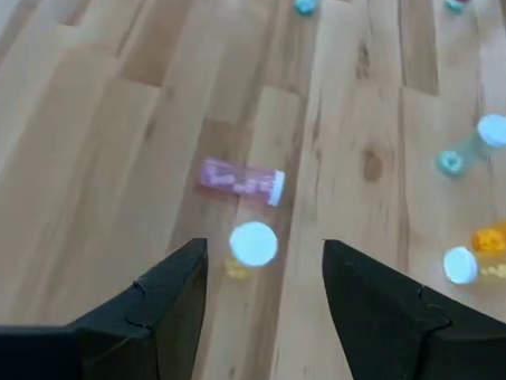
Prompt: So is the yellow white-capped bottle at x=253, y=245 closer to the fingertips, or the pink bottle at x=239, y=180?
Response: the yellow white-capped bottle

